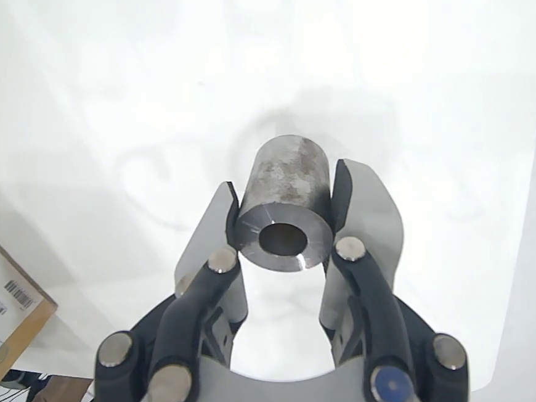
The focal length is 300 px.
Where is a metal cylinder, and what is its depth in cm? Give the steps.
Pixel: (283, 226)
Edge pixels: (241, 206), (329, 201)
Apparent size = √((329 - 241)² + (206 - 201)²) = 88 px
Physical size ≈ 3.0 cm
Depth = focal length × physical size / apparent size = 300 × 3.0 / 88 = 10.2 cm
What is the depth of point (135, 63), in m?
0.157
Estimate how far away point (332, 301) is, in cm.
8.0
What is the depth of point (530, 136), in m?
0.148
